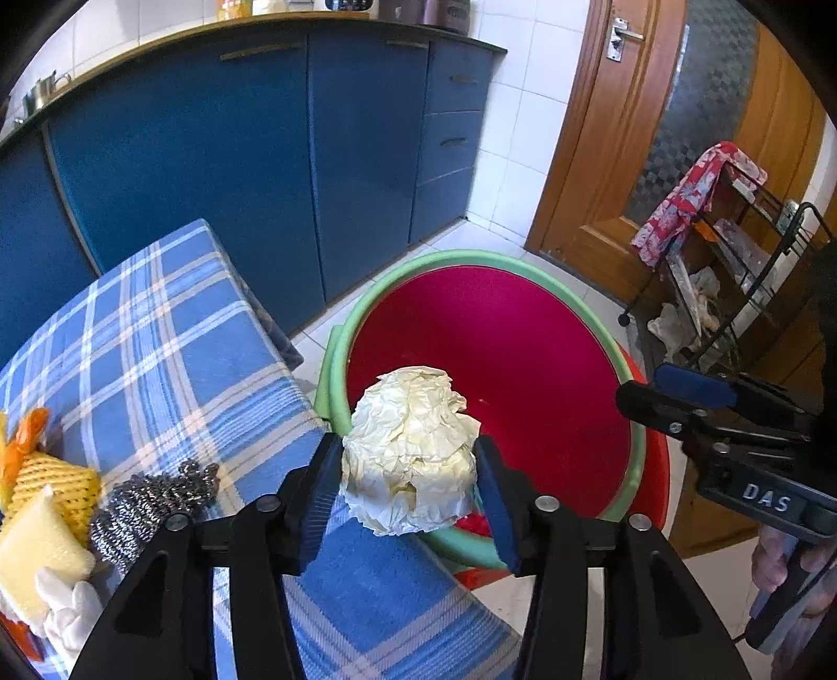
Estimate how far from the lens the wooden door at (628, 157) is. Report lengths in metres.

0.724 metres

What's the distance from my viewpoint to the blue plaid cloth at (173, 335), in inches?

7.2 inches

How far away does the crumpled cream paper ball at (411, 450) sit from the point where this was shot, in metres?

0.100 metres

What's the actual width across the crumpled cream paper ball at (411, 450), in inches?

1.8 inches

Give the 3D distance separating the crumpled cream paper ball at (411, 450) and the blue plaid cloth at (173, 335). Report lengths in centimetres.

19.3 centimetres

